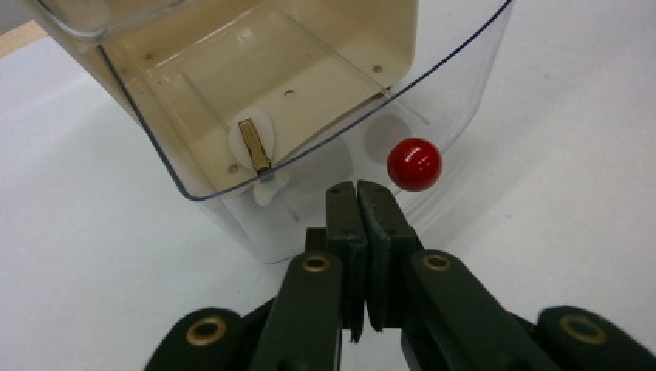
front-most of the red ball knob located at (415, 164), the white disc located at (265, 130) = the red ball knob
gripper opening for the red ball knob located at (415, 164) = 0.6 inches
